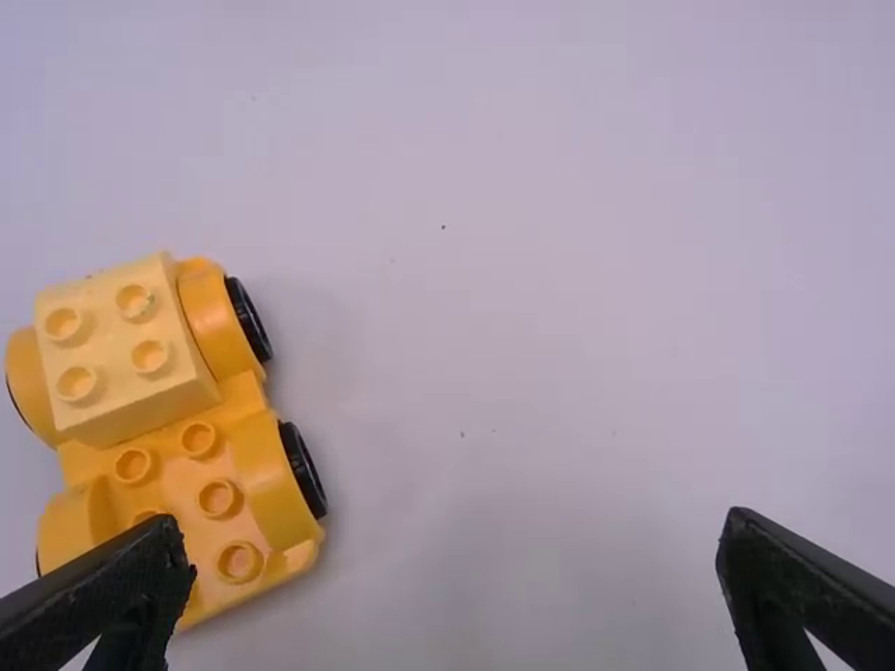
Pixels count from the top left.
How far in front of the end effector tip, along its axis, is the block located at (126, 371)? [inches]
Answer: ~1.6 in
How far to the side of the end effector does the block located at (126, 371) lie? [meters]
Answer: left 0.076 m
